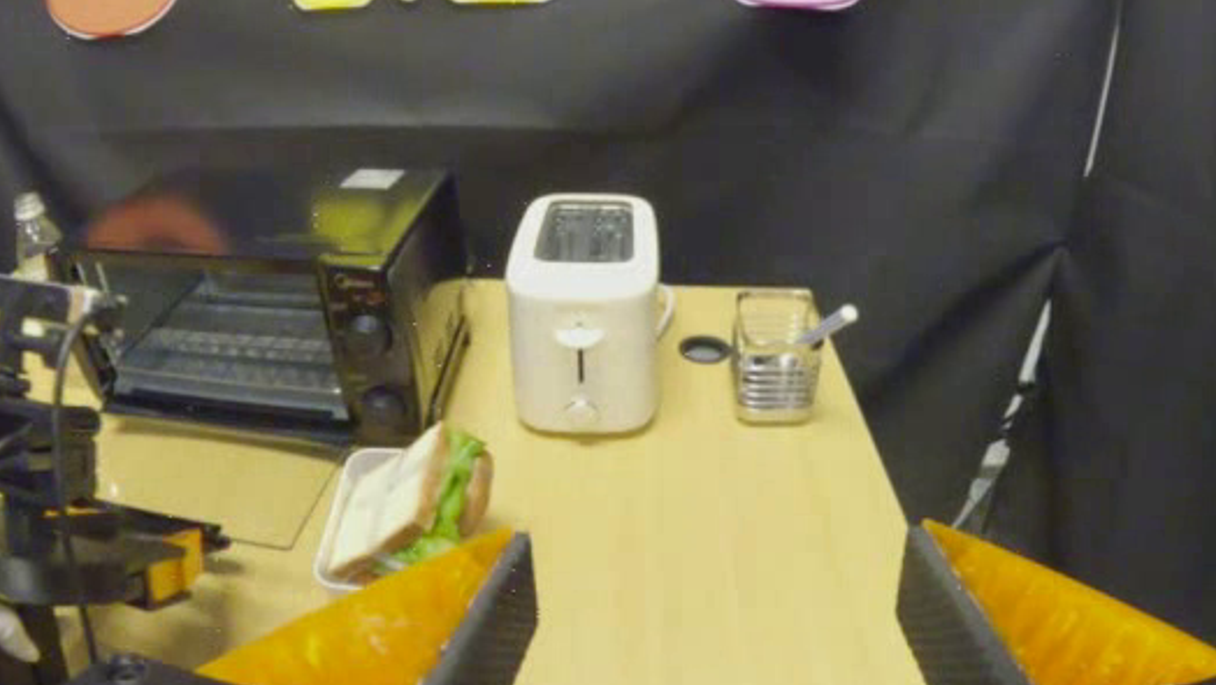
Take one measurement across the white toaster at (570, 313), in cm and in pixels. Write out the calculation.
Actual size ≈ 13.7 cm
Opposite edges: (509, 313), (669, 313)
Size in the image = 669 − 509 = 160 px
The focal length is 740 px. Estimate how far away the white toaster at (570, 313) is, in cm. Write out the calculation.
Depth = focal length × actual size / size in the image = 740 × 13.7 / 160 = 63.4 cm
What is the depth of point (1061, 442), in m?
1.031
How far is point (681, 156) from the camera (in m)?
0.970
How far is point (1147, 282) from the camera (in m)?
0.853
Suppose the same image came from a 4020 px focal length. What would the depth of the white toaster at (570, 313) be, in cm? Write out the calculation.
Depth = focal length × actual size / size in the image = 4020 × 13.7 / 160 = 344.2 cm
